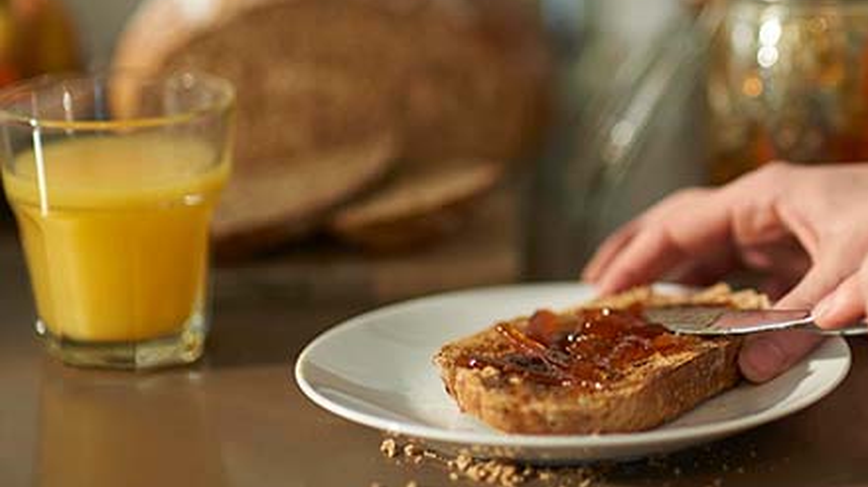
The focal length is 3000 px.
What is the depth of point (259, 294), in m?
1.33
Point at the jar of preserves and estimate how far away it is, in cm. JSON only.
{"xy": [847, 54], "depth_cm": 133.4}
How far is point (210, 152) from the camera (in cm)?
122.1
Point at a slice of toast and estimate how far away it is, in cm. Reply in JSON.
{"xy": [592, 365], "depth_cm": 110.8}
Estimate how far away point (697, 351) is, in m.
1.10
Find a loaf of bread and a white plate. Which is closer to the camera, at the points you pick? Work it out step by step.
Loaf of bread: at (348, 73), depth ≈ 151.4 cm
White plate: at (423, 409), depth ≈ 111.2 cm
Depths: 111.2 < 151.4
Answer: white plate
